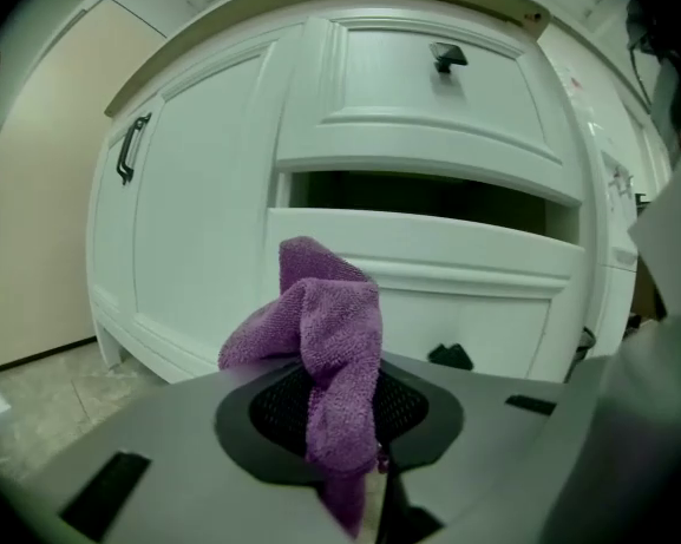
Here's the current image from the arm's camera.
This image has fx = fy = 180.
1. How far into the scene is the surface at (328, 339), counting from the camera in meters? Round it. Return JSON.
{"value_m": 0.08}
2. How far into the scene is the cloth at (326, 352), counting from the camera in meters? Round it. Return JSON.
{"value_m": 0.08}
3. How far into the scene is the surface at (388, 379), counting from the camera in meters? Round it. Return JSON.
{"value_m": 0.07}
